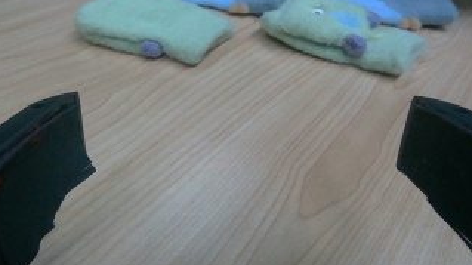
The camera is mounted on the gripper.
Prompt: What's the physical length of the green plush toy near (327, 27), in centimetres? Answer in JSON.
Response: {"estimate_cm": 11.3}

